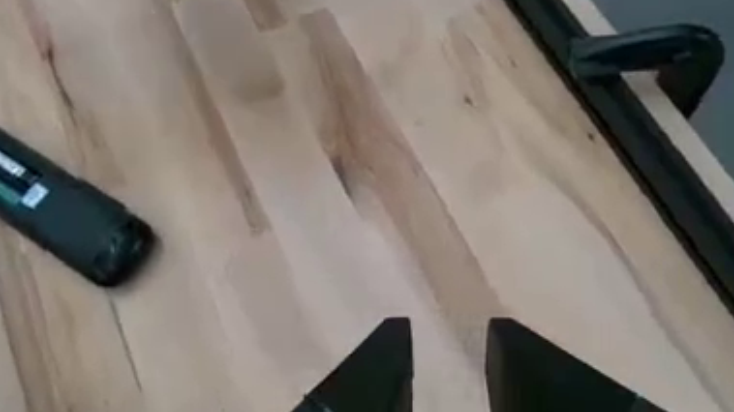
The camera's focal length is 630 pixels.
What's the depth of the surface at (392, 111) in this frame? Say it as you would aloud. -> Thirty-seven centimetres
Let me know the depth of the surface at (314, 130). Say it as you would aloud. -> Thirty-seven centimetres
dist the surface at (305, 184) to the surface at (233, 182)? Say it as you would aloud. -> Four centimetres
Looking at this photo, what's the depth of the surface at (305, 184)? Say it as you would aloud. -> Thirty-six centimetres
What's the distance from my viewpoint to the surface at (519, 186)? Say it as you would aloud. -> Thirty-four centimetres
